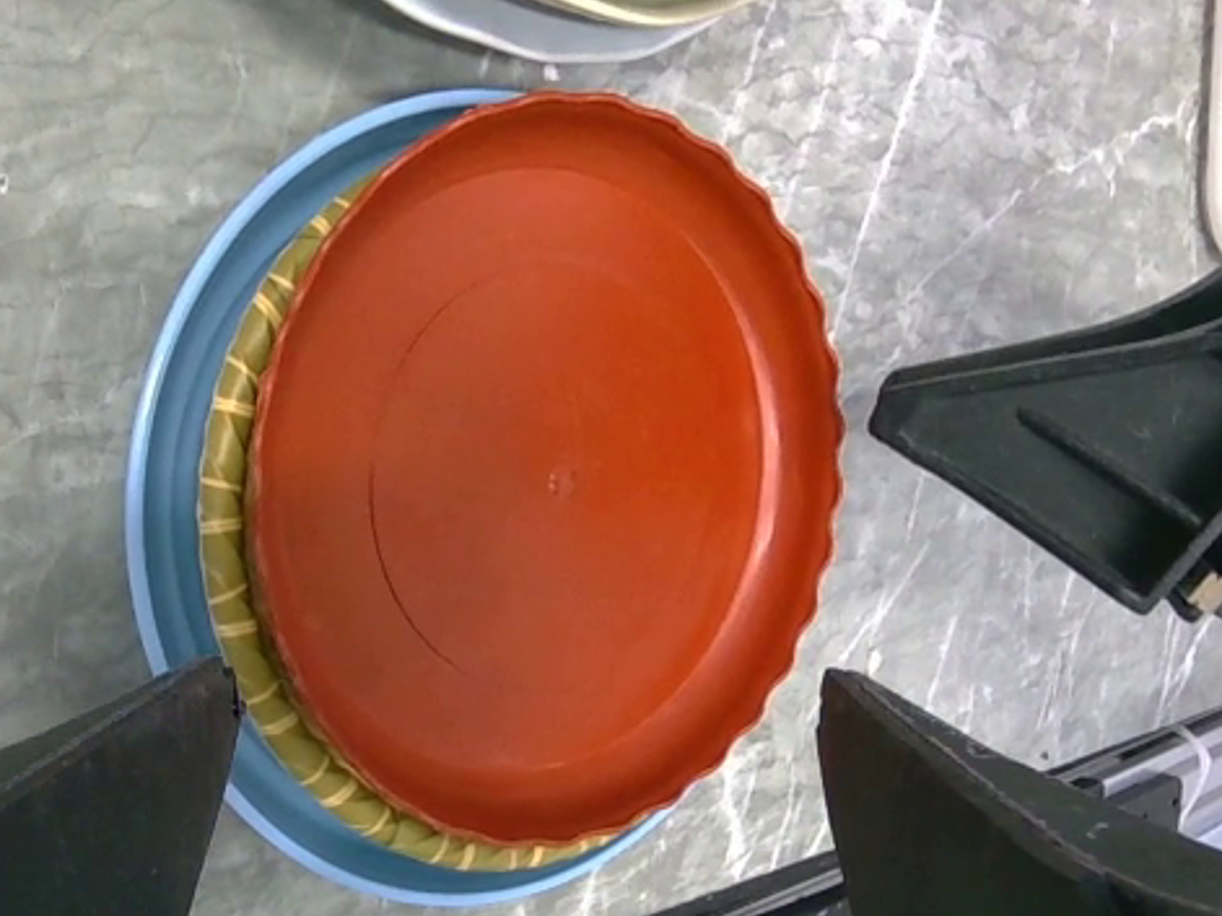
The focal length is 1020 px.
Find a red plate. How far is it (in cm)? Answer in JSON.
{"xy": [543, 470], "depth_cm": 24.9}
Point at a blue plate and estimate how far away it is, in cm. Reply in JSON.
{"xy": [167, 535], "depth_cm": 19.9}
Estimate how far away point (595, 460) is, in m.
0.26
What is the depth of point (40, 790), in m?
0.10
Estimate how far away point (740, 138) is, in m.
0.32
